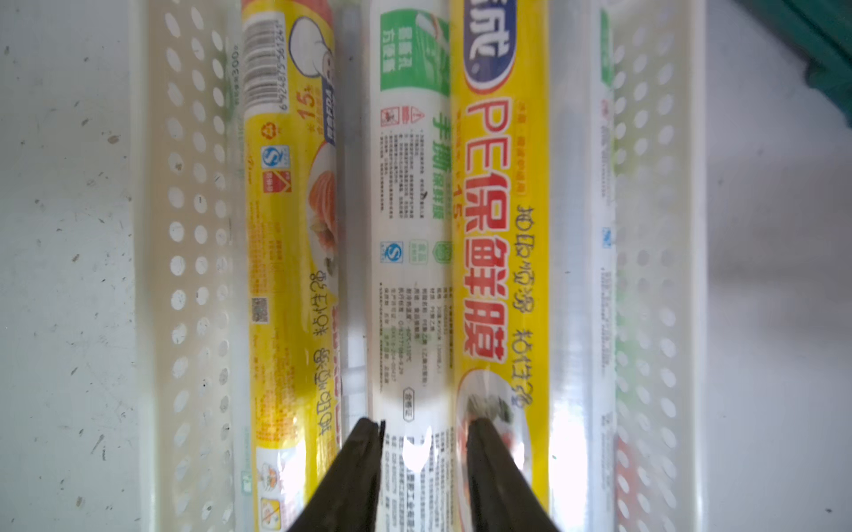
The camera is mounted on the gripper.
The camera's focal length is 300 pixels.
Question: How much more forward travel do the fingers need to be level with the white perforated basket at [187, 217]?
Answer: 7.4 centimetres

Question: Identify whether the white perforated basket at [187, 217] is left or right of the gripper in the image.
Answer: Left

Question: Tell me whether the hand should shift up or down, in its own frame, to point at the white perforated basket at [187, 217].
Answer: Up

